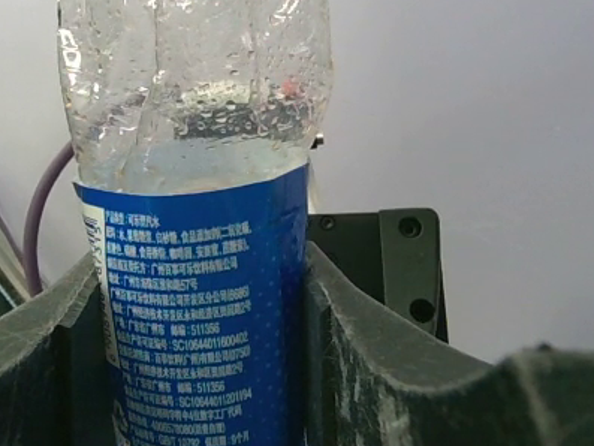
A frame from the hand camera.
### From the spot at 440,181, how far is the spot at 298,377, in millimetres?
Close to 615 mm.

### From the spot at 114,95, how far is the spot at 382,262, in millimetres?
Close to 142 mm.

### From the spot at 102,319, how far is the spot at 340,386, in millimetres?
Close to 49 mm.

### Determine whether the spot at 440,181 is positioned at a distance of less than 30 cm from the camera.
No

